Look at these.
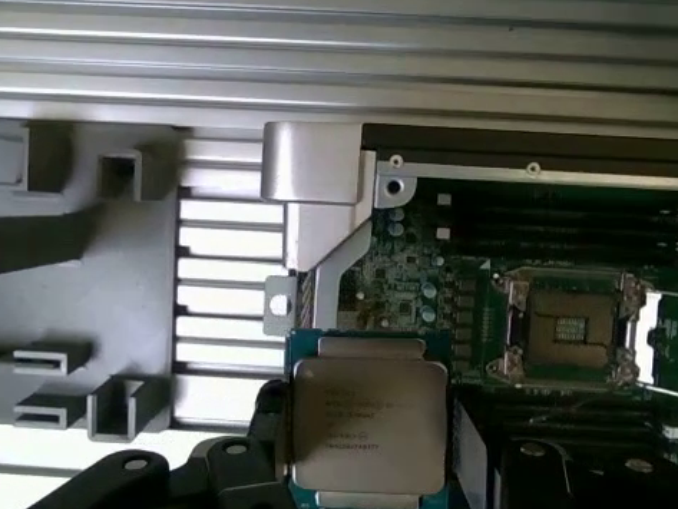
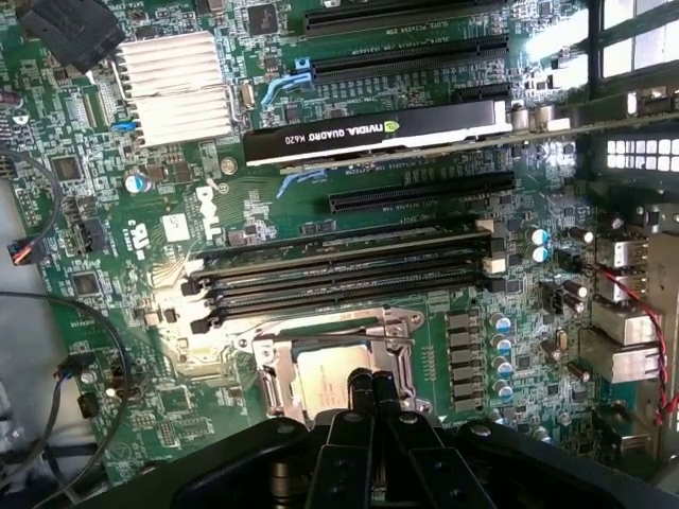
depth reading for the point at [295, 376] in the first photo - 15 centimeters.
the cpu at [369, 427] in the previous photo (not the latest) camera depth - 15 centimeters.
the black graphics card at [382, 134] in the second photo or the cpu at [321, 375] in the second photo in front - The black graphics card.
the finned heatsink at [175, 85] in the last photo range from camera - 18 centimeters.
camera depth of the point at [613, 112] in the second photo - 17 centimeters.
